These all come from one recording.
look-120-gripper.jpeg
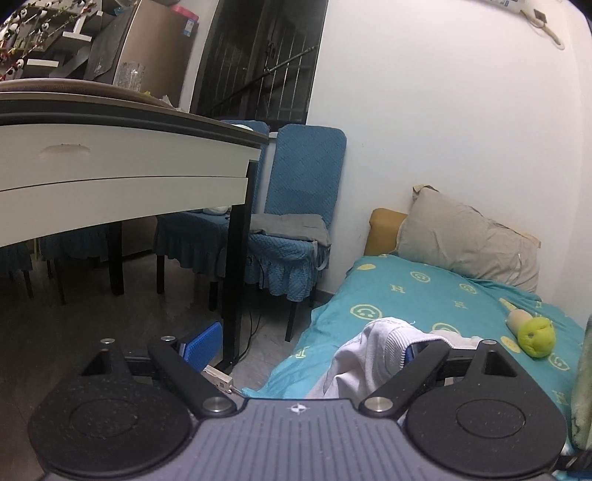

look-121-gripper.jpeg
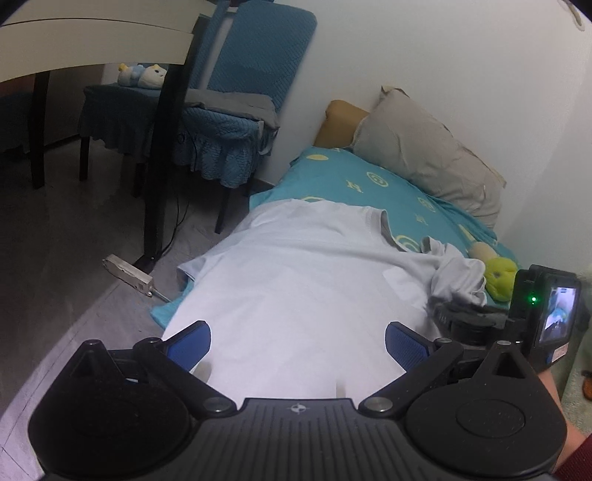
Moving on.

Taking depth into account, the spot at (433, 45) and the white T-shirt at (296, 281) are 120 centimetres apart.
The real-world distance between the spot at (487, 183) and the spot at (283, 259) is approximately 102 centimetres.
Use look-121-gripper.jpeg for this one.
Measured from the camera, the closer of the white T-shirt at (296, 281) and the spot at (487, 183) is the white T-shirt at (296, 281).
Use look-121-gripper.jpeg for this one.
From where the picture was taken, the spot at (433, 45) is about 80 centimetres away.
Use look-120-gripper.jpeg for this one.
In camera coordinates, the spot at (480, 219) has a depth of 100 centimetres.
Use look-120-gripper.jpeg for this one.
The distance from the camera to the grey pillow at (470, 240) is 96 centimetres.
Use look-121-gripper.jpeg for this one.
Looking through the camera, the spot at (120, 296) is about 62 centimetres away.
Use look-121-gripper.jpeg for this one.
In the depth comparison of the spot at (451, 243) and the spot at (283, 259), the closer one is the spot at (283, 259).
